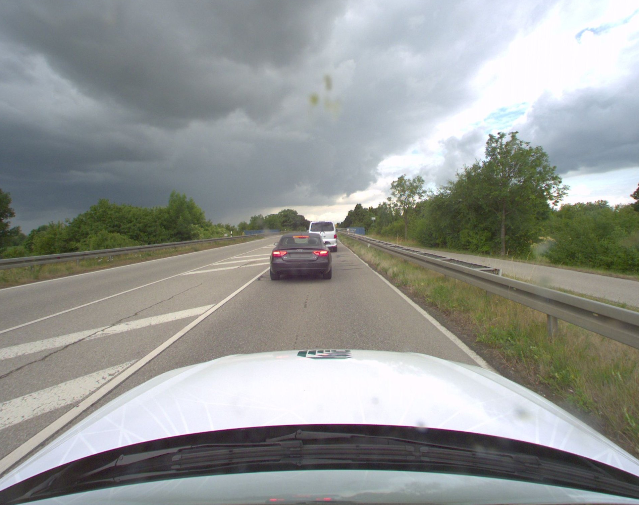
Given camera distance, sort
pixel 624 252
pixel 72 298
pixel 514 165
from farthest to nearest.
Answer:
1. pixel 514 165
2. pixel 624 252
3. pixel 72 298

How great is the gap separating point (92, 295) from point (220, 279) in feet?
10.6

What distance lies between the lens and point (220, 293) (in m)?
7.82

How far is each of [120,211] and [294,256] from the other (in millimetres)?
24706

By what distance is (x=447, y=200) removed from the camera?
63.7ft

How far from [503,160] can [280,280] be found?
11.6 metres

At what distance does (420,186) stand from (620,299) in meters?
24.7

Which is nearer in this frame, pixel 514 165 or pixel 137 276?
pixel 137 276

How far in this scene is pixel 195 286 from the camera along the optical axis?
29.7ft

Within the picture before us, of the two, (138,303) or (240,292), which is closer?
(138,303)

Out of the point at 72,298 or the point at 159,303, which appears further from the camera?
the point at 72,298

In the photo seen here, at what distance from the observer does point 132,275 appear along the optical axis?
11.5 m

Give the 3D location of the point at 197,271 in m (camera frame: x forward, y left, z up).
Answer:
(12.16, 4.52, -0.67)

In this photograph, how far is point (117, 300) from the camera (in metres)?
7.29

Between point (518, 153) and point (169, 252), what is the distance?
64.2 ft

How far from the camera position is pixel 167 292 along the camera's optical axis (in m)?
8.22

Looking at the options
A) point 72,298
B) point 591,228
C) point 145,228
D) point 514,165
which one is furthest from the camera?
point 145,228

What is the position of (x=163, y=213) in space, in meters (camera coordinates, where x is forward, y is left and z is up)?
(30.17, 14.56, 3.64)

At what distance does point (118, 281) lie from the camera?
10151 millimetres

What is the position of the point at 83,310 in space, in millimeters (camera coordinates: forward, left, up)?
(6508, 4649, -1110)

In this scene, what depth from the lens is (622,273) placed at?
919 centimetres

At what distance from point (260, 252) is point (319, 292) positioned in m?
14.2

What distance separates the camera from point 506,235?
52.7 ft
